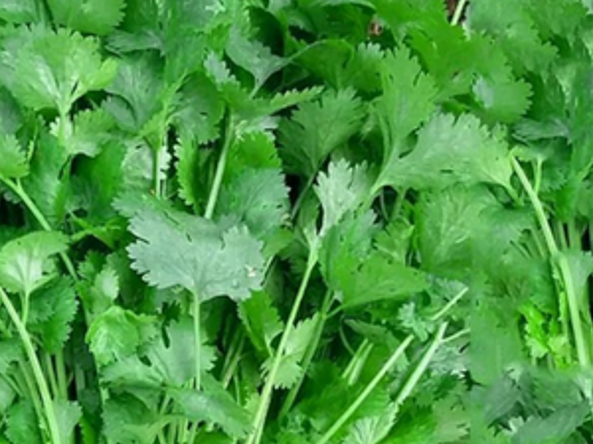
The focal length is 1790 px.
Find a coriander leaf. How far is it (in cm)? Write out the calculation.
Position in the image: (192, 253)
Edge pixels: (121, 210), (261, 279)
Size in pixels = √((261 − 121)² + (279 − 210)²) = 156 px
True size ≈ 4.4 cm
Distance from the camera = focal length × true size ÷ size in pixels = 1790 × 4.4 ÷ 156 = 50.5 cm
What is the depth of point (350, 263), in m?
0.515
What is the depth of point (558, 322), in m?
0.583
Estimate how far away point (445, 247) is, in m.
0.530
